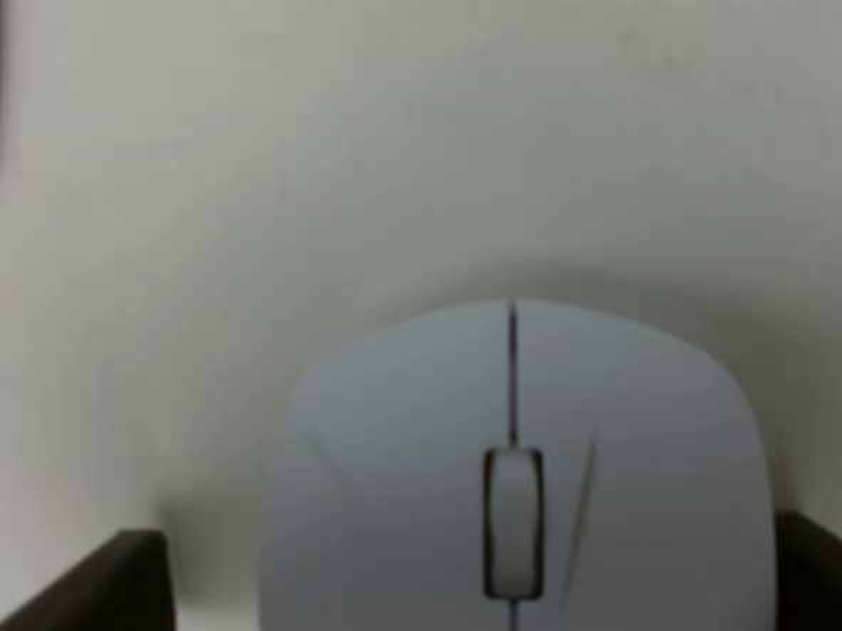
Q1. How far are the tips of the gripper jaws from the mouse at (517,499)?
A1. 27 mm, roughly.

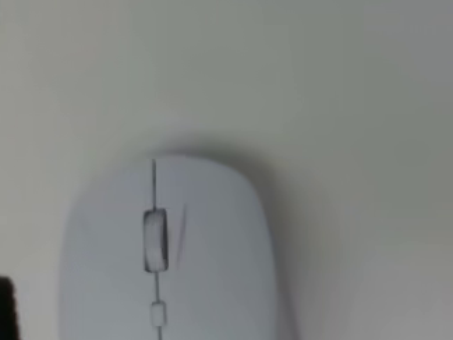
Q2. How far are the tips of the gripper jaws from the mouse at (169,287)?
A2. 113 mm, roughly.

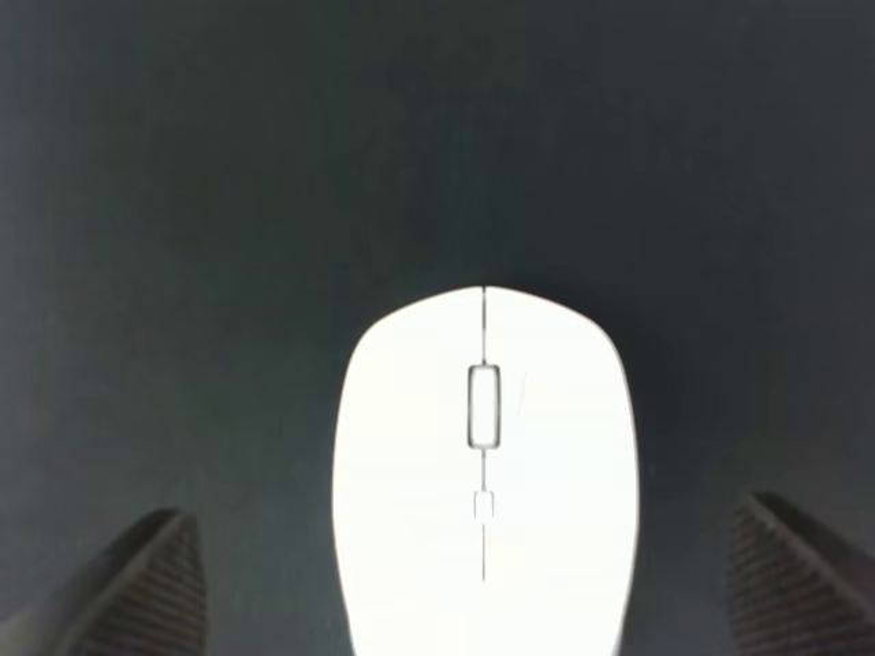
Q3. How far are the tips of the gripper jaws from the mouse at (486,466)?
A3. 38 mm, roughly.

